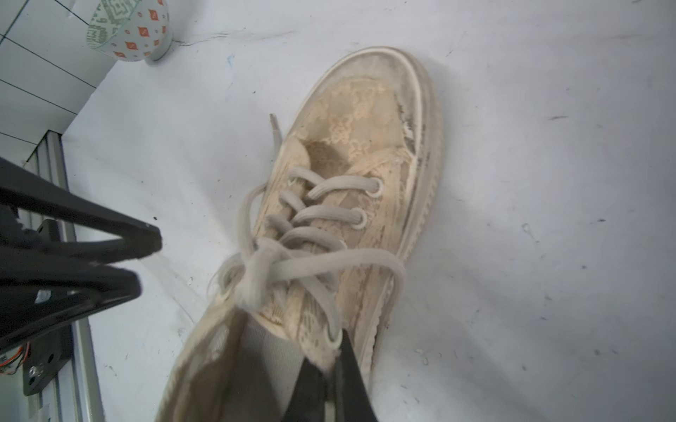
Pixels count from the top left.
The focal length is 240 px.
Is the camera more than 5cm away from the spot at pixel 412,345? Return a boolean. -> true
Is the spot at pixel 548,404 farther from the camera than the spot at pixel 116,184, or is it the other way around? Tell me briefly. -> The spot at pixel 116,184, I'd say.
depth of the spot at pixel 268,206
Tell me briefly. -> 13.0cm from the camera.
What's the depth to the spot at pixel 528,220? Tell me briefly. -> Somewhere near 12.4cm.
Judge whether the spot at pixel 411,321 lies more than 6cm away from the camera. Return a boolean. -> true
how far is the spot at pixel 116,184 from the spot at pixel 268,206 in real life
Tell me briefly. -> Estimated: 29.2cm.
